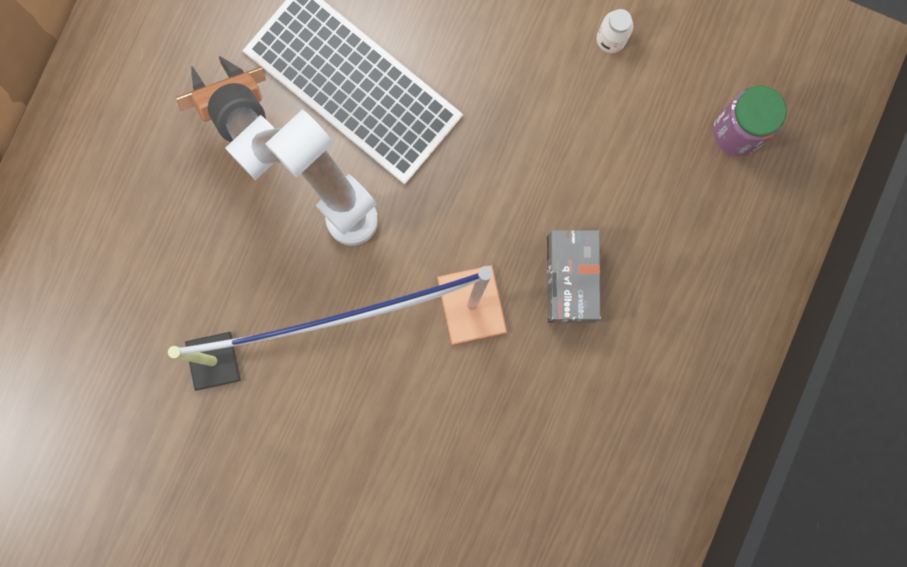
Tell me the distance between the keyboard @ (353, 84) and the jar @ (750, 120).
[A] 0.55 m
[B] 2.18 m
[C] 1.10 m
[D] 0.28 m
[A] 0.55 m
Estimate the distance that separates the spot at pixel (776, 125) and the bottle @ (615, 31).
[A] 0.26 m
[B] 0.16 m
[C] 0.41 m
[D] 0.66 m
[A] 0.26 m
Does the spot at pixel (891, 517) or the jar @ (750, 120) sit farther from the camera?
[A] the spot at pixel (891, 517)
[B] the jar @ (750, 120)
[A] the spot at pixel (891, 517)
What's the distance between the box @ (573, 276) and the spot at pixel (29, 411)?
[A] 0.37 m
[B] 0.78 m
[B] 0.78 m
Could you estimate how far the keyboard @ (353, 84) is from the camera?
[A] 1.91 m
[B] 0.68 m
[C] 0.40 m
[D] 1.14 m
[A] 1.91 m
The spot at pixel (808, 437) or the bottle @ (615, 31), which one's closer?
[A] the bottle @ (615, 31)
[B] the spot at pixel (808, 437)
[A] the bottle @ (615, 31)
How long would a straight line from the spot at pixel (891, 517) to the spot at pixel (92, 402) be?
[A] 3.96 m
[B] 1.05 m
[C] 1.64 m
[D] 2.55 m
[C] 1.64 m
Can you tell how far the box @ (573, 276) is from the camera?
[A] 6.46 m
[B] 1.83 m
[C] 3.44 m
[B] 1.83 m
